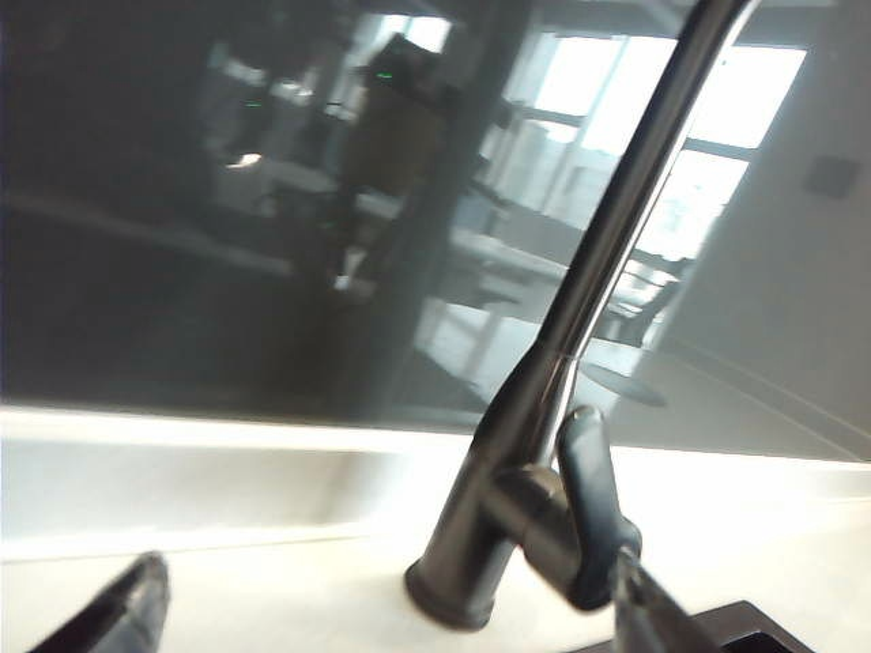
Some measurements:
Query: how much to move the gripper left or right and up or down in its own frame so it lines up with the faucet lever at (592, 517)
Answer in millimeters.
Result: right: 64 mm / down: 98 mm
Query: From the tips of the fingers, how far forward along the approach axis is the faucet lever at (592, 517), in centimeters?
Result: approximately 10.7 cm
